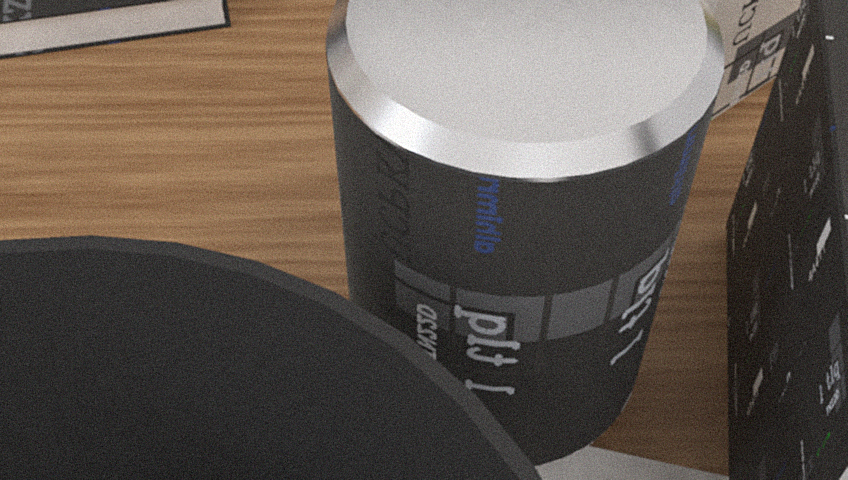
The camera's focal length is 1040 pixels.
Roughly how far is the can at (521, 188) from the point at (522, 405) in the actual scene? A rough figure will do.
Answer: 7 centimetres
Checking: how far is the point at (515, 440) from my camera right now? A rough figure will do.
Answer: 24 centimetres
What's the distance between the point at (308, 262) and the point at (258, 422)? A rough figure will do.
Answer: 9 centimetres
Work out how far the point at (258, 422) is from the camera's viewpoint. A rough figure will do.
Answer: 21 centimetres
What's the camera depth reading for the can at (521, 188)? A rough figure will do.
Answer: 17 centimetres
